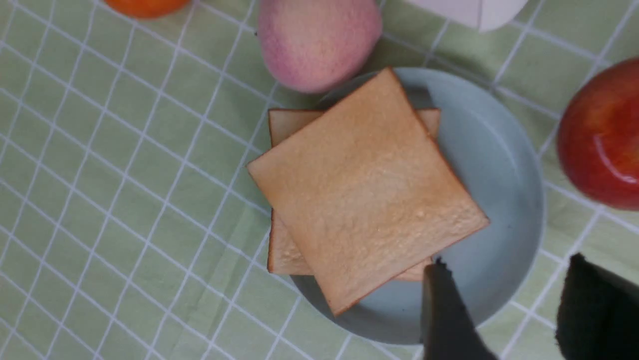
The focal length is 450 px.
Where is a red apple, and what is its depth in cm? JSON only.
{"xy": [597, 135], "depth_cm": 22.7}
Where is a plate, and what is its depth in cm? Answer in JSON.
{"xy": [482, 139], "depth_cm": 30.3}
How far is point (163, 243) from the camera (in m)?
0.40
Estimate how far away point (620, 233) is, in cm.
28.5
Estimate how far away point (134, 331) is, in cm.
40.5
